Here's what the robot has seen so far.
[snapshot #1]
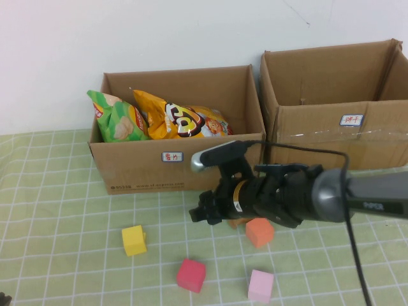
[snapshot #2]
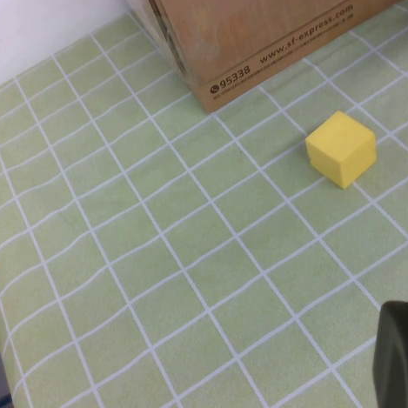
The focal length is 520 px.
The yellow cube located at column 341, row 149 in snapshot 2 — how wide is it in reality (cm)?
about 5.0 centimetres
